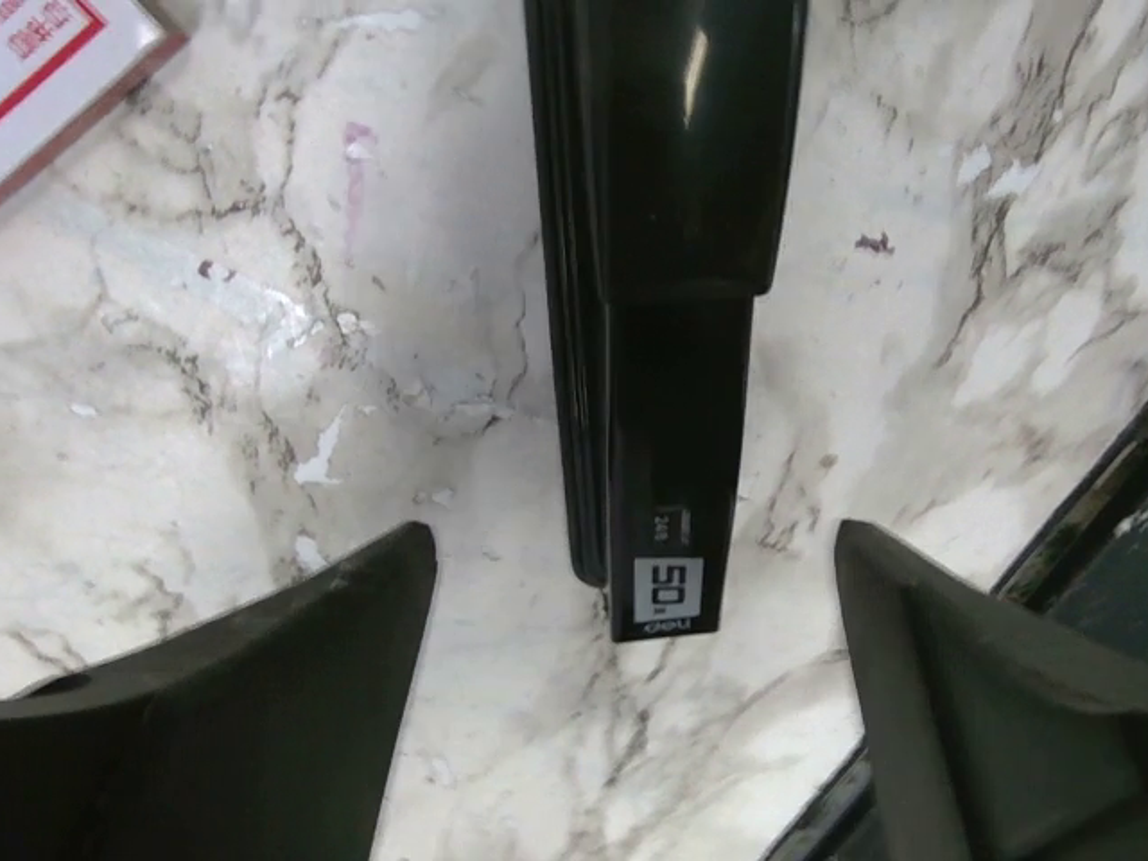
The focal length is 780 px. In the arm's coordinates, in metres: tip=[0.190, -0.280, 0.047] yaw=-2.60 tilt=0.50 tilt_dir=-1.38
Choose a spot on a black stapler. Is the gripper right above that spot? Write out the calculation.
Black stapler: pixel (666, 76)
Going straight down, the gripper lands at: (638, 537)
Error right in the picture: about 0.001 m
Error up in the picture: about 0.080 m
Picture right, in the arm's axes = (cos(yaw), sin(yaw)) = (cos(-2.60), sin(-2.60)) = (-0.857, -0.516)
Picture up, in the arm's axes = (-sin(yaw), cos(yaw)) = (0.516, -0.857)
Move = error right * picture right + error up * picture up = 0.001 * (-0.857, -0.516) + 0.080 * (0.516, -0.857) = (0.040, -0.069) m
Goal = tip + move = (0.190, -0.280) + (0.040, -0.069) = (0.230, -0.349) m
Distance to move = sqrt(0.040^2 + (-0.069)^2) = 0.080 m
Lined up (within 0.02 m)? 0.080 >= 0.02, so no
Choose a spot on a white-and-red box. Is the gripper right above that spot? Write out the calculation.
White-and-red box: pixel (22, 63)
Going straight down, the gripper lands at: (638, 537)
Error right in the picture: about -0.092 m
Error up in the picture: about 0.082 m
Picture right, in the arm's axes = (cos(yaw), sin(yaw)) = (cos(-2.60), sin(-2.60)) = (-0.857, -0.516)
Picture up, in the arm's axes = (-sin(yaw), cos(yaw)) = (0.516, -0.857)
Move = error right * picture right + error up * picture up = -0.092 * (-0.857, -0.516) + 0.082 * (0.516, -0.857) = (0.121, -0.023) m
Goal = tip + move = (0.190, -0.280) + (0.121, -0.023) = (0.311, -0.303) m
Distance to move = sqrt(0.121^2 + (-0.023)^2) = 0.123 m
Lined up (within 0.02 m)? 0.123 >= 0.02, so no
